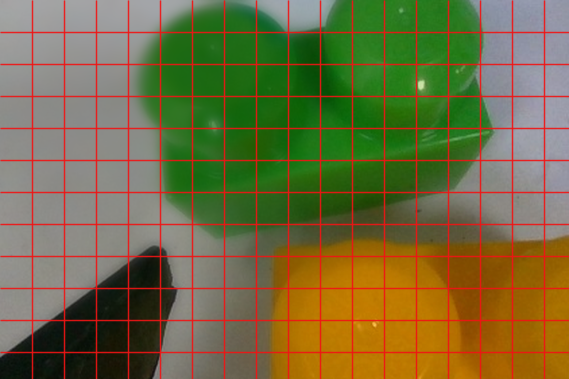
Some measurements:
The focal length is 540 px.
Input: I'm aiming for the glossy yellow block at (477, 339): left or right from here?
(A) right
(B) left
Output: A
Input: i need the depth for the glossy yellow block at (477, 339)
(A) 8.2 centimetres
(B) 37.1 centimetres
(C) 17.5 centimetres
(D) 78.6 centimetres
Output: A
